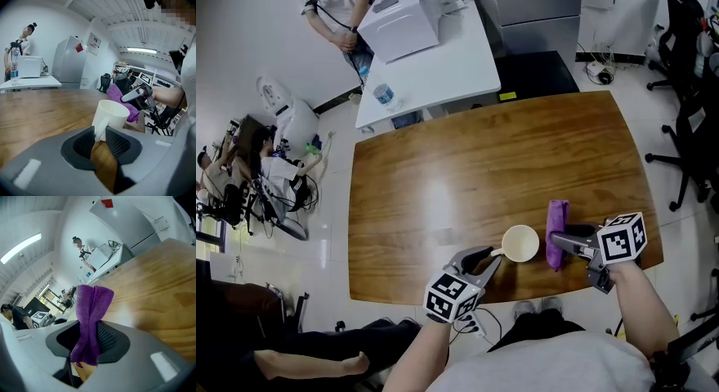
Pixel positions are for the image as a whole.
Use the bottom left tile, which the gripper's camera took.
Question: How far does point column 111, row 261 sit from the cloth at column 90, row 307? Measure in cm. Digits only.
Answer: 73.1

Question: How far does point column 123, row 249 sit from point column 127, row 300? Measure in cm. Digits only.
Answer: 126.6

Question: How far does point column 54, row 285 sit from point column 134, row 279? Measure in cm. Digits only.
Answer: 527.6

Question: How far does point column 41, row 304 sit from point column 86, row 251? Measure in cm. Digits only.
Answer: 215.9

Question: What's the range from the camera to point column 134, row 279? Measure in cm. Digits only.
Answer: 22.1

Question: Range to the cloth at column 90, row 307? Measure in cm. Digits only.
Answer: 9.5

